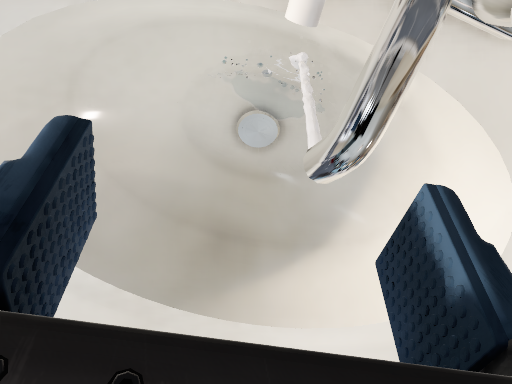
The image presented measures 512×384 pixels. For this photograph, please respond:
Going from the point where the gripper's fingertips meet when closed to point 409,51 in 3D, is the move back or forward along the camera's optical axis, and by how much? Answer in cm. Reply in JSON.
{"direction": "forward", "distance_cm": 4.2}

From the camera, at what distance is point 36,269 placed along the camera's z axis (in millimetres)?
89

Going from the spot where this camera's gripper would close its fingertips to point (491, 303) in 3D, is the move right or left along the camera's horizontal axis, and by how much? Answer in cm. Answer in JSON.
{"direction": "right", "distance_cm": 5.3}

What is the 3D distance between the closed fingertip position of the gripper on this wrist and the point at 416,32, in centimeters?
10.1

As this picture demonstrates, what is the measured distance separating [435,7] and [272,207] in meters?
0.322

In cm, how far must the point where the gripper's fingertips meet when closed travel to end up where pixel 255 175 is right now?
33.5

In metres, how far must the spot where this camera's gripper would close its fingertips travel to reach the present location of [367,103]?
0.082

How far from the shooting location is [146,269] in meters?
0.418

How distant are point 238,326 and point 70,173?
368 millimetres

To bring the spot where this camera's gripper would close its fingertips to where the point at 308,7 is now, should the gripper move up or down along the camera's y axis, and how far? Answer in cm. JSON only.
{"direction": "up", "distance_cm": 7.4}

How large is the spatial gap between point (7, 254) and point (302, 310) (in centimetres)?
39.6

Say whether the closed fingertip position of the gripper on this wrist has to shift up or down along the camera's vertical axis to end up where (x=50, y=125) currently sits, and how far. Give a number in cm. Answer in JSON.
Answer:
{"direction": "up", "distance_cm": 1.9}

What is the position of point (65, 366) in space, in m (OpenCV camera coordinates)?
(-0.026, 0.024, 0.058)

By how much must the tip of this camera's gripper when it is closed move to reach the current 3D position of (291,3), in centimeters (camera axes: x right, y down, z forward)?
(1.5, -7.7, 3.5)

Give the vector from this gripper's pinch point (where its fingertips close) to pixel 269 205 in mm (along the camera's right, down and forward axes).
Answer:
(16, 12, 340)

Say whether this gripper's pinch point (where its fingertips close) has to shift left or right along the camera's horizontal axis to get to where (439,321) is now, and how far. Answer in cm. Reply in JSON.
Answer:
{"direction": "right", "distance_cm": 4.7}

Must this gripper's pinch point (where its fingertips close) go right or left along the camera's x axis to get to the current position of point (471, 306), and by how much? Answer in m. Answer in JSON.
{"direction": "right", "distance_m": 0.049}

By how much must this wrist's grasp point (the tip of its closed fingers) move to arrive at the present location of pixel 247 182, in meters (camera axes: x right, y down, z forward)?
(-0.008, -0.013, 0.336)

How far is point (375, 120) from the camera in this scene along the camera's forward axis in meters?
0.185

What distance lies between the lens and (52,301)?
0.104 metres
